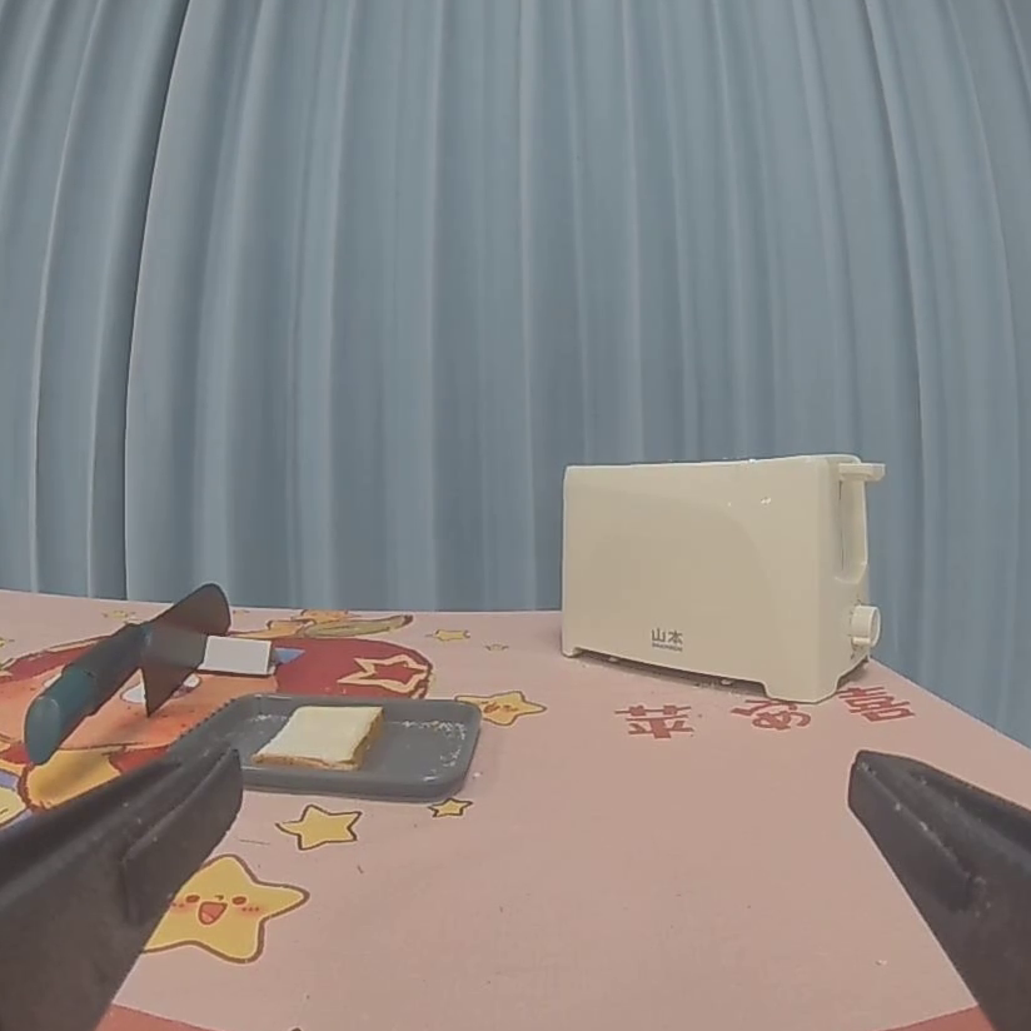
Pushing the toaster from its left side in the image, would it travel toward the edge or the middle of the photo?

the edge

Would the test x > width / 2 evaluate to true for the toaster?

yes

